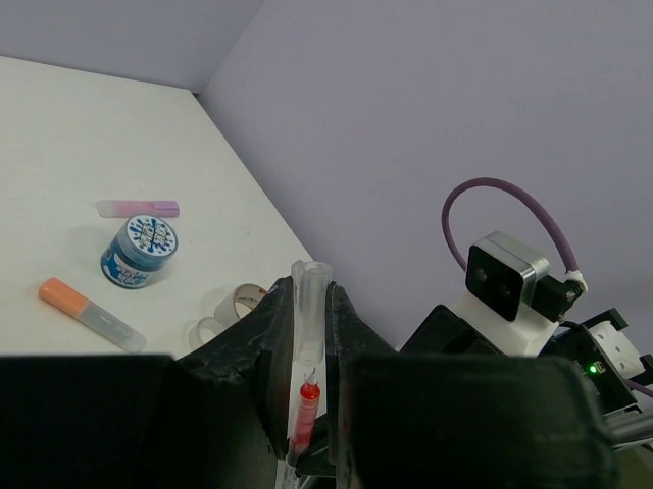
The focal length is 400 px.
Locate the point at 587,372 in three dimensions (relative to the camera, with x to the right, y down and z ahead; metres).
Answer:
(0.170, 0.081, 0.258)

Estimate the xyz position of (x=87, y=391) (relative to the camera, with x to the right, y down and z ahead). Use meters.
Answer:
(-0.019, 0.012, 0.032)

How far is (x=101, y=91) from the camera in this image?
0.66 meters

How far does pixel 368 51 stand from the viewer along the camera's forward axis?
0.71 meters

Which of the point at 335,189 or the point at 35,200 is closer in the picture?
the point at 35,200

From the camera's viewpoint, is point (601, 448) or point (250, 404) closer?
point (601, 448)

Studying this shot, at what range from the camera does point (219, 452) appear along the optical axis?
2.25 inches

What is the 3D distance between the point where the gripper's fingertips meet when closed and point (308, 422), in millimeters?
72

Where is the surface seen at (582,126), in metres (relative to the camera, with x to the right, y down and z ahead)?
(0.384, -0.183, 0.596)

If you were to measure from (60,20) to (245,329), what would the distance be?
0.68m

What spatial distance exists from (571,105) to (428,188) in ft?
0.82

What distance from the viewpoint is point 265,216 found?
77.9cm

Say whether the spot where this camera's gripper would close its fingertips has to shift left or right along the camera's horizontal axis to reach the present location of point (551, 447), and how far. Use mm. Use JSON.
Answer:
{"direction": "right", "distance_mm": 23}

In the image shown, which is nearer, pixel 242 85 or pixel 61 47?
pixel 61 47

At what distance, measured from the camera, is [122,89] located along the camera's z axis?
0.70 meters

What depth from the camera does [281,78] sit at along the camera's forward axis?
800 mm

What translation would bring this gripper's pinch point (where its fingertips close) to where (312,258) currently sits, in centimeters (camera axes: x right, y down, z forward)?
(-2.3, 0.5, 70.8)

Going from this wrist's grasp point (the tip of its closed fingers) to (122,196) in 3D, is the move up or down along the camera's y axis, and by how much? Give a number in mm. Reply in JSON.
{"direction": "up", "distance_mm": 90}

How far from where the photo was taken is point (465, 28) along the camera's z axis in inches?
25.09

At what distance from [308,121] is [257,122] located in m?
0.12

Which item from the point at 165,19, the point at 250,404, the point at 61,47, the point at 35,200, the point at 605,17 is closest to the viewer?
the point at 250,404

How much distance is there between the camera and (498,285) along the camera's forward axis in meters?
0.24

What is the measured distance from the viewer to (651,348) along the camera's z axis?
2.036ft

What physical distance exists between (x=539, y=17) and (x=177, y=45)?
2.003 ft

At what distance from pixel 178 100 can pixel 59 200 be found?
401mm

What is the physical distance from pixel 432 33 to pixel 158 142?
1.627 feet

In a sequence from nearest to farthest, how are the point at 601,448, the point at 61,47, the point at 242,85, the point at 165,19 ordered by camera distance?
1. the point at 601,448
2. the point at 61,47
3. the point at 165,19
4. the point at 242,85
